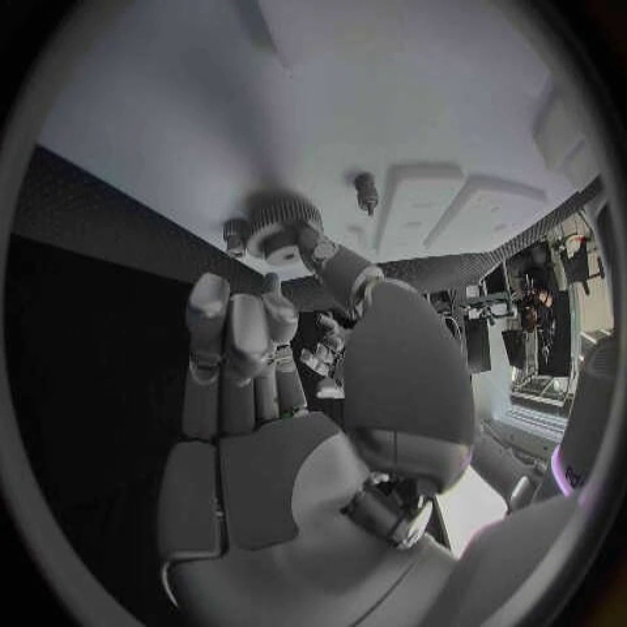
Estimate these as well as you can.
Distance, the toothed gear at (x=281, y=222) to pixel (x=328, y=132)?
0.057 meters
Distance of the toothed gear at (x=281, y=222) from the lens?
0.113 meters
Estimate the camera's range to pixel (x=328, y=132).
0.069 meters
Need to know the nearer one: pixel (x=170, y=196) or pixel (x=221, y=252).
Pixel (x=170, y=196)
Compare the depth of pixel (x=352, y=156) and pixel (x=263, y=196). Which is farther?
Pixel (x=263, y=196)
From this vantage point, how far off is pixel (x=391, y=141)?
0.070 meters
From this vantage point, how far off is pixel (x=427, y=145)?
0.066 meters
